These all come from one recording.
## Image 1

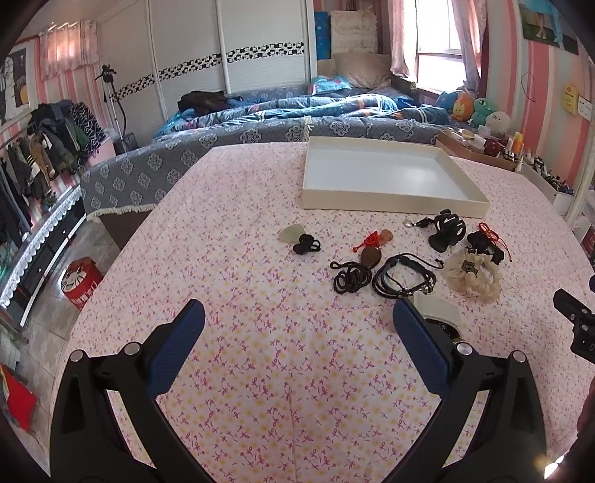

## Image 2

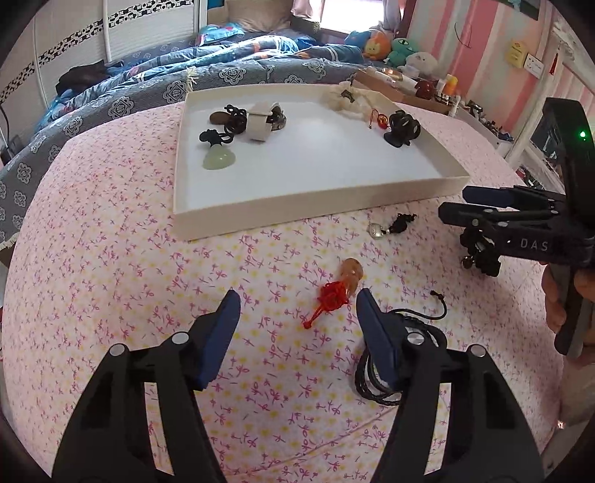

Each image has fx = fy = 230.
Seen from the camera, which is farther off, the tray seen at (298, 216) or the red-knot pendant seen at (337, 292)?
tray
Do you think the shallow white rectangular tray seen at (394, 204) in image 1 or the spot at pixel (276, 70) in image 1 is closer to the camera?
shallow white rectangular tray seen at (394, 204) in image 1
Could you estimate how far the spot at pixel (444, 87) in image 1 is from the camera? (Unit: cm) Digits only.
141.3
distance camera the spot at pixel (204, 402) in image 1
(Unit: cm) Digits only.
14.9
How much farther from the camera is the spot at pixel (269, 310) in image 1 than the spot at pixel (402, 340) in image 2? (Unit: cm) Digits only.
14.9
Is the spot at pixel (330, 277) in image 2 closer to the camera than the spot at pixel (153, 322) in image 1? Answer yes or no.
Yes
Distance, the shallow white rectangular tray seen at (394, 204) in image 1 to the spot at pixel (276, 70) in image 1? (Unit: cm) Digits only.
265.1
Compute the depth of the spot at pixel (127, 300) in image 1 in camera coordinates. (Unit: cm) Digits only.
22.7
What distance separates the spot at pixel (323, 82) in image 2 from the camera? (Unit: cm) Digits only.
64.9
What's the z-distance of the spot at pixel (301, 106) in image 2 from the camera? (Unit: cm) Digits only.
31.5
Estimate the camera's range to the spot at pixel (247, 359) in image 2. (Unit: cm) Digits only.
12.3
